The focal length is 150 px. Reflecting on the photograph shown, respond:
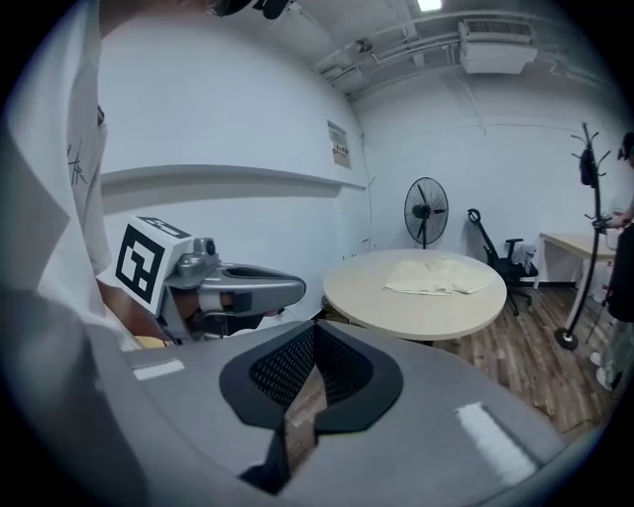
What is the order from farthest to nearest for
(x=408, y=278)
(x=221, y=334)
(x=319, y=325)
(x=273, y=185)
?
(x=273, y=185)
(x=408, y=278)
(x=221, y=334)
(x=319, y=325)

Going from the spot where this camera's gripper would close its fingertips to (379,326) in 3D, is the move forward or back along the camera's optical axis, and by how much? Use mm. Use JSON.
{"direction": "forward", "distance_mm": 306}

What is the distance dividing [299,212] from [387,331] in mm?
1145

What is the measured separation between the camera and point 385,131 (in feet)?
5.778

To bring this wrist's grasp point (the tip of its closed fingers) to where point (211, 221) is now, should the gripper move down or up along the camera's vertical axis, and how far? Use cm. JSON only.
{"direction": "up", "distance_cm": 21.5}

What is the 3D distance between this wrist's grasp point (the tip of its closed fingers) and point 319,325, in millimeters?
13

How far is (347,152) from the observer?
5.674 ft

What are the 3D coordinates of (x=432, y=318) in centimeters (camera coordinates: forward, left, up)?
(38.2, -36.4, -22.4)

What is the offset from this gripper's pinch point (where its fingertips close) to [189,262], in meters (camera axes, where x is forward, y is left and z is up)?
(0.011, 0.116, 0.039)

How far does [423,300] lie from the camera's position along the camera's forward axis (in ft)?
1.578

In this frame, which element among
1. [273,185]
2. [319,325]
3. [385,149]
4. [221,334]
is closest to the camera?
[319,325]

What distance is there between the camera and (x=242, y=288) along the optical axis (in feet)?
0.394

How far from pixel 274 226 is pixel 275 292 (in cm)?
106.1

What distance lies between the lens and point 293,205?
1.258 meters

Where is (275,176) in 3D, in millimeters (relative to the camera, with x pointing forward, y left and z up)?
(1102, 334, 568)

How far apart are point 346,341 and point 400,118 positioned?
106.05 inches

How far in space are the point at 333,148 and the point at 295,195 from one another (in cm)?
80.1

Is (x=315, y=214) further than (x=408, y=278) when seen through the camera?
Yes

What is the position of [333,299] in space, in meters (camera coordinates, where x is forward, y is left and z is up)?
(0.617, -0.066, -0.220)

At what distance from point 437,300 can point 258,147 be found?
1289mm

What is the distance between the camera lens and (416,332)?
0.347 meters

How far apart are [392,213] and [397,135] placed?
1159 millimetres

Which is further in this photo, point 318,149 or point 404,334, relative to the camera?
point 318,149

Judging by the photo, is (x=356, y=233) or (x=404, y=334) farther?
(x=356, y=233)

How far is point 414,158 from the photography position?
1.653 metres

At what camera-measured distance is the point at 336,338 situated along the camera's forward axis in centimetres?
8.1

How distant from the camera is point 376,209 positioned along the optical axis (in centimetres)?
213.5
